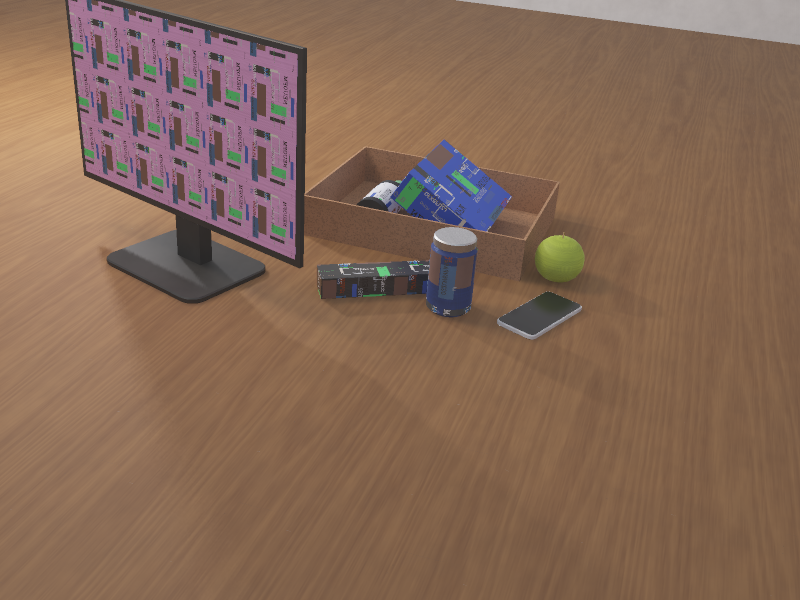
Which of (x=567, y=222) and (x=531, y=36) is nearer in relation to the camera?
(x=567, y=222)

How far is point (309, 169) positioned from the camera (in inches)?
73.92

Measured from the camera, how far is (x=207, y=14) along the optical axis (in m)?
3.183

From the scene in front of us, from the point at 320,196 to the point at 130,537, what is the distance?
84.6 centimetres

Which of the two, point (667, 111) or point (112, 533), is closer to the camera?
point (112, 533)

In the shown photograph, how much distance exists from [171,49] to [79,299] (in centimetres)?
39.3

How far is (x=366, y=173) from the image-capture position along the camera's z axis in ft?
5.985

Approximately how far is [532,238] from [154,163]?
63.1 centimetres

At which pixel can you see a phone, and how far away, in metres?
(539, 315), 1.365 metres

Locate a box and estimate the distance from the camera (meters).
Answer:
(451,191), 1.542 meters

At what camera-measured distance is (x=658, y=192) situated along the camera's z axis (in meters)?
1.895

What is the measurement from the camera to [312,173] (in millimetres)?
1858

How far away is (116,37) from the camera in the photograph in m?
1.347

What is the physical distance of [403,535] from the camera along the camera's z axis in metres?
0.939

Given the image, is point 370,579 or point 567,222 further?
point 567,222

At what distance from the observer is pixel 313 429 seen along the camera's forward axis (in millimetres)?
1090

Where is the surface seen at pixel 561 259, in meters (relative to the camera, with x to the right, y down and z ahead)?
(0.261, -0.066, 1.440)

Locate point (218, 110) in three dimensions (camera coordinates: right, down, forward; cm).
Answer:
(-25.8, -26.9, 126.4)

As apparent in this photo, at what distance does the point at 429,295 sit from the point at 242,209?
12.10 inches
